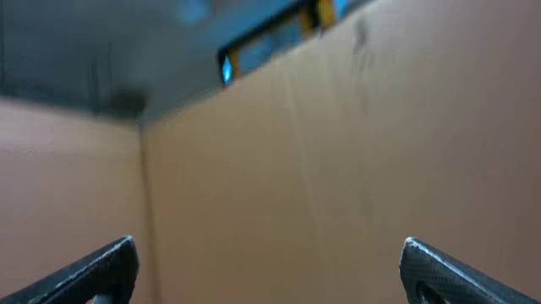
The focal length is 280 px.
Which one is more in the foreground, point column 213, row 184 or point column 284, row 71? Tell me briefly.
Point column 284, row 71 is nearer.
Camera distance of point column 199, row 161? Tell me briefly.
Close to 943 mm.
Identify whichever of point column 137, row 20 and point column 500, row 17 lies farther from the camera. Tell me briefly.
My answer is point column 137, row 20.
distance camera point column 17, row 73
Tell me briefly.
About 2537 mm from the camera.
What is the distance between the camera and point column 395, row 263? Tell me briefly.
The camera is 595 mm from point column 395, row 263.
